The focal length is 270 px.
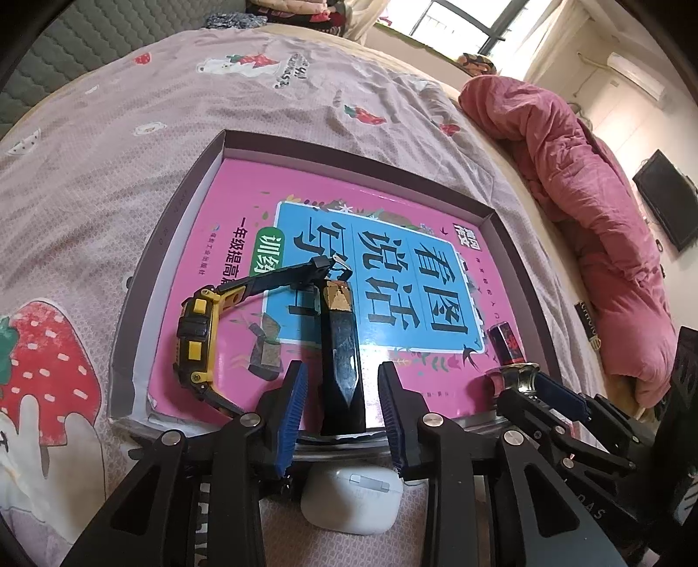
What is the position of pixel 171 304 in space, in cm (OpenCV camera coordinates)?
(-9.6, 0.3, 12.7)

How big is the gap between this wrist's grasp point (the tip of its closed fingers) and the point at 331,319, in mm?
26

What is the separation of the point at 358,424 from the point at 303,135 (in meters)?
0.295

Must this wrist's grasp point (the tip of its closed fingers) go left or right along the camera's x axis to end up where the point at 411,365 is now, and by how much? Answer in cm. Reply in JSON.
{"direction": "right", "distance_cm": 4.3}

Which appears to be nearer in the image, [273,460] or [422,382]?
[273,460]

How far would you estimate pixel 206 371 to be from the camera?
9.0 centimetres

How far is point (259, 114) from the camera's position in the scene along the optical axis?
0.256 metres

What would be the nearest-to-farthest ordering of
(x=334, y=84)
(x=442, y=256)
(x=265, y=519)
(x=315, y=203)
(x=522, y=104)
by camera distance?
(x=265, y=519)
(x=315, y=203)
(x=442, y=256)
(x=334, y=84)
(x=522, y=104)

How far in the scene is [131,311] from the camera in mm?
96

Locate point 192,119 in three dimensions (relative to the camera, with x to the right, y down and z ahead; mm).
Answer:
(-167, -198, 212)

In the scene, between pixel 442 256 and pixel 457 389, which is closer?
pixel 457 389

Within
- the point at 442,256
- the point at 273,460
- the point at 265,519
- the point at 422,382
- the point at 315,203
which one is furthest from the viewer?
the point at 442,256

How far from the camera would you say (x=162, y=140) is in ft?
0.596

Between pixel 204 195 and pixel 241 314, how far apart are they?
104 mm

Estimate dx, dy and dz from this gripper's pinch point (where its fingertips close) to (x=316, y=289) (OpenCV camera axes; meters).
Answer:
(-0.017, -0.041, 0.036)

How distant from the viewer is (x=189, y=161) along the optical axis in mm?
184

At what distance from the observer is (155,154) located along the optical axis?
0.561 feet

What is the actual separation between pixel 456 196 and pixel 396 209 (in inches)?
3.13

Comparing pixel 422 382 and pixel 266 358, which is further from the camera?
pixel 422 382

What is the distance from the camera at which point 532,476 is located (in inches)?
1.90

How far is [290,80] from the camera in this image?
1.098 ft

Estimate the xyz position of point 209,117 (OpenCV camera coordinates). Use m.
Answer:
(-0.152, -0.206, 0.224)

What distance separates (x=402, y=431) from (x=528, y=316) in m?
0.217

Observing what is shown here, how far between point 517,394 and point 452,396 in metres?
0.045

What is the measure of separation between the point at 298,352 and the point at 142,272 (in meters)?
0.094

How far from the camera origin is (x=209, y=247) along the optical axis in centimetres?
15.5

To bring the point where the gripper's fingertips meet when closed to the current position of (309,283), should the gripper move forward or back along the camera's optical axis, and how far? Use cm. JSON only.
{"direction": "forward", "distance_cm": 3.1}
